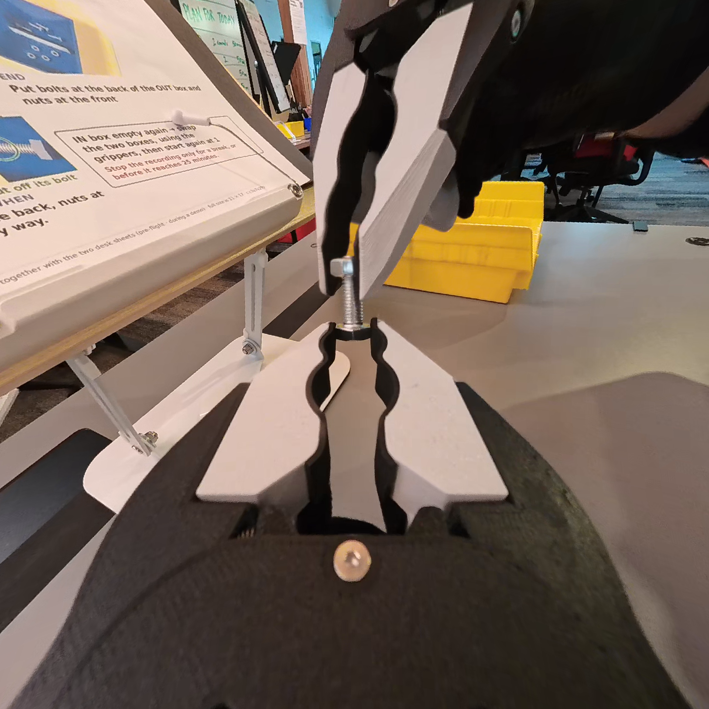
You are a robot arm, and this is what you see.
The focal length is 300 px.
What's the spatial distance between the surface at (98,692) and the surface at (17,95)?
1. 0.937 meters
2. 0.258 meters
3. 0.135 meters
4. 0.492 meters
2
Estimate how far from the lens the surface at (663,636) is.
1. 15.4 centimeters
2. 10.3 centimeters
1
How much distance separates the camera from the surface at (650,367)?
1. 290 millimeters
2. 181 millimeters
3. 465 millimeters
1
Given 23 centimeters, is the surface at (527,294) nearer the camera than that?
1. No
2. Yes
1
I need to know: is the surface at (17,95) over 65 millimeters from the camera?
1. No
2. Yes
2
